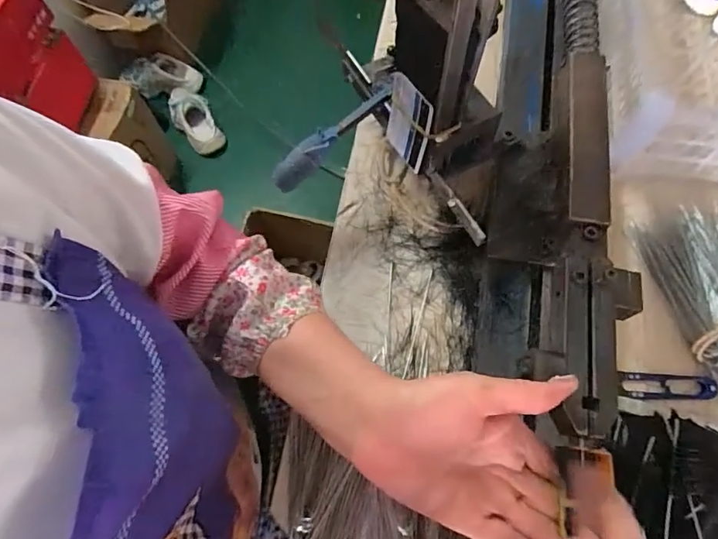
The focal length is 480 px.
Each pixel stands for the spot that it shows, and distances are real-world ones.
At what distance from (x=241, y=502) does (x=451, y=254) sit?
0.999ft

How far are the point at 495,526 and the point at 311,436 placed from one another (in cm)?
19.6

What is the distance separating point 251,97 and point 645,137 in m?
1.263

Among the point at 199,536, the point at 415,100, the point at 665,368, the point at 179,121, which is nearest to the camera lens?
the point at 199,536

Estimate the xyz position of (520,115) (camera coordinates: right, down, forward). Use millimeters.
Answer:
(171, -164, 502)

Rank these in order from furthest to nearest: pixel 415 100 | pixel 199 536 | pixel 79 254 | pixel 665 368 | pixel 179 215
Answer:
pixel 665 368 > pixel 415 100 > pixel 179 215 > pixel 199 536 > pixel 79 254

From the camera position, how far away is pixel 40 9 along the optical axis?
0.951m

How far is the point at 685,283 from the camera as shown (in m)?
0.464

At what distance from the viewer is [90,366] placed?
20.7 centimetres

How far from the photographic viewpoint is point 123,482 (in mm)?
202

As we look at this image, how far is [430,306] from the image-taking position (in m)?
0.484

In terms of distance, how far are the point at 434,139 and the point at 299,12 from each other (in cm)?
130.7

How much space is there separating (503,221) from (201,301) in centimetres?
27.9

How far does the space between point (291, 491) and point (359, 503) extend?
62 millimetres

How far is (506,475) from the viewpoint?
0.284 metres

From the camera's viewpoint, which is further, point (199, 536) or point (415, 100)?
point (415, 100)

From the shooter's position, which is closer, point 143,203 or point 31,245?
point 31,245

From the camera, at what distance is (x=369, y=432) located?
28.2 centimetres

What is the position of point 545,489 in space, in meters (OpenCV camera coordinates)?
(0.112, 0.131, 0.283)

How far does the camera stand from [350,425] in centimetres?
28.8

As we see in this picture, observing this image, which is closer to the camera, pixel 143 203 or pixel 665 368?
pixel 143 203

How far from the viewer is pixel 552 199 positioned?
44.0cm

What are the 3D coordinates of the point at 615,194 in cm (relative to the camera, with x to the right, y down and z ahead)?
(27.8, -8.1, 51.2)
